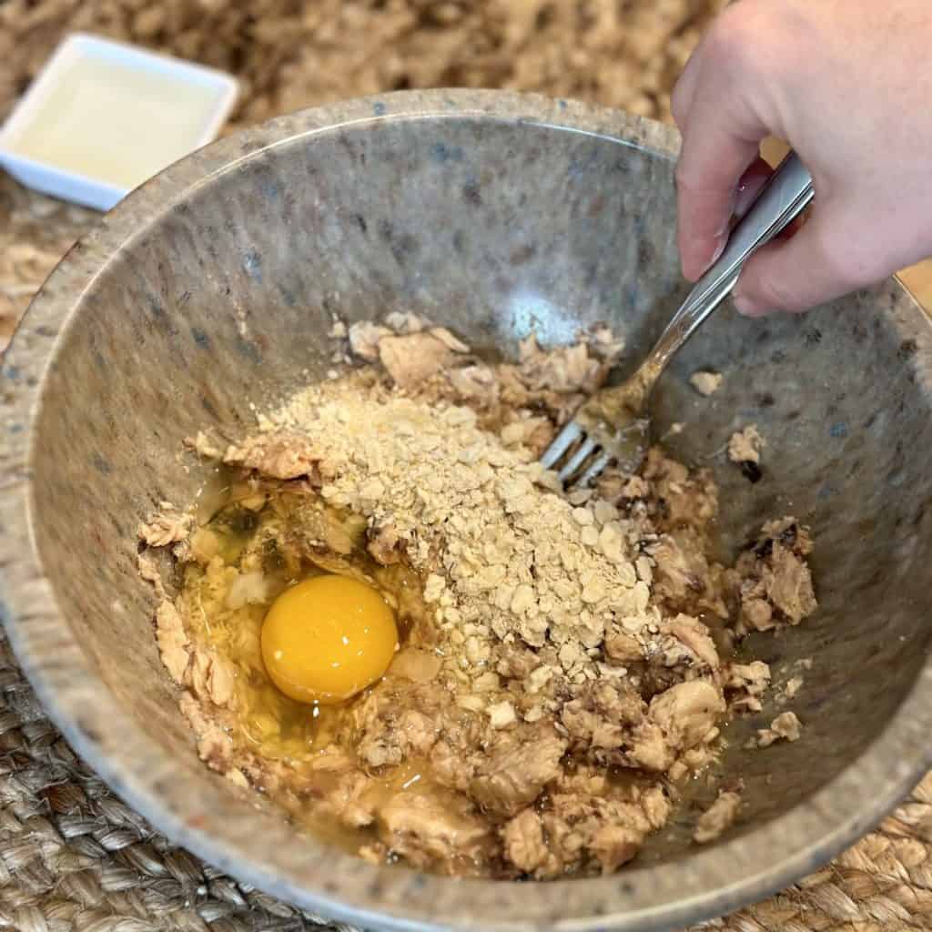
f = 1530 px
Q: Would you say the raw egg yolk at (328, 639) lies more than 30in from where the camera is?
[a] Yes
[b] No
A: b
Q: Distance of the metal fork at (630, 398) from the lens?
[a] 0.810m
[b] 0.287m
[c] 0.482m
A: c
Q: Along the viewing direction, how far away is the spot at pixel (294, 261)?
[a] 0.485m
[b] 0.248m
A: a
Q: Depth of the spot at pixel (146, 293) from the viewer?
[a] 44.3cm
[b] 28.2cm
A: a
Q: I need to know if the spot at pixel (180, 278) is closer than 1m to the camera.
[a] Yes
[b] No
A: a
